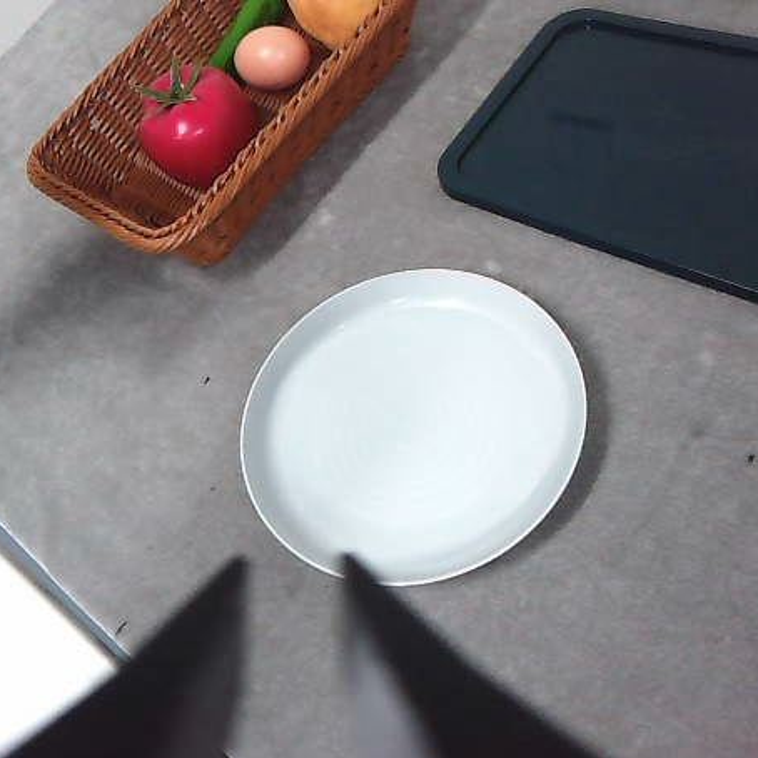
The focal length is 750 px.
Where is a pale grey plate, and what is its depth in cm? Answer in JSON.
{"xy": [411, 419], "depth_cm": 41.3}
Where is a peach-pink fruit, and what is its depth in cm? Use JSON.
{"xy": [272, 55], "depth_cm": 54.0}
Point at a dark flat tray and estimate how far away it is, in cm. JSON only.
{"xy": [645, 141], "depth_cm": 44.1}
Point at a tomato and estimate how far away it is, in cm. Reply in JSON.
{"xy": [197, 122], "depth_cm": 49.1}
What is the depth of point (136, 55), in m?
0.581
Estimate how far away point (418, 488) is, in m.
0.393
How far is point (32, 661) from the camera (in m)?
0.436
